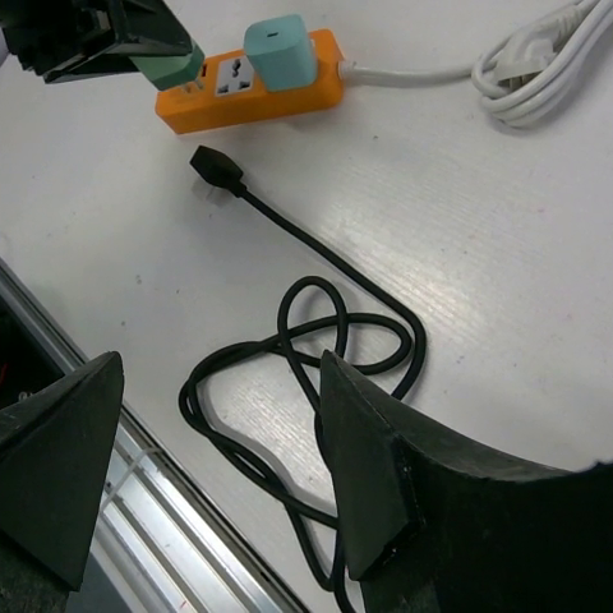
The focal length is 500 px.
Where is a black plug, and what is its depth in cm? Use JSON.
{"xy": [213, 165], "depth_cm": 38.7}
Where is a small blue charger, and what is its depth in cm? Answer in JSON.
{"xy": [279, 47], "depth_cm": 33.5}
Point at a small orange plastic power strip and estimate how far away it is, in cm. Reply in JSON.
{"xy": [227, 96], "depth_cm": 40.1}
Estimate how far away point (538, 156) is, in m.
0.311
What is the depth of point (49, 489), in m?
0.093
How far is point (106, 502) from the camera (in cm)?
39.4
